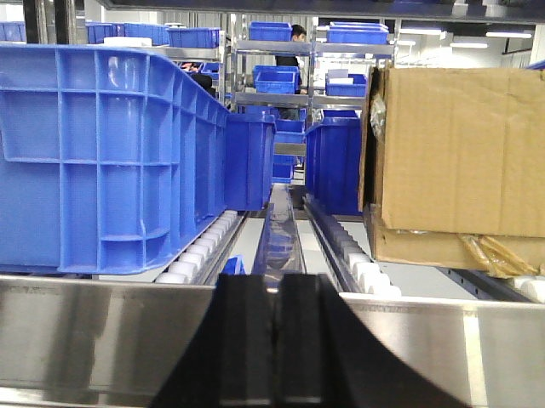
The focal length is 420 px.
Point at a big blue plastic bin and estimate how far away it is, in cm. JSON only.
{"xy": [334, 140], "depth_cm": 73.4}
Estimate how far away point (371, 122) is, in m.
0.415
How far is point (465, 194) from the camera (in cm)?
40.3
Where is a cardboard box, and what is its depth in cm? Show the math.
Location: (458, 166)
Endpoints: (452, 70), (452, 267)
Size in the image = 267 - 70 = 197 px
Actual size ≈ 19.1 cm
Depth = focal length · actual size / size in the image = 420 · 19.1 / 197 = 40.7 cm
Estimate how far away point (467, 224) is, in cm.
40.4
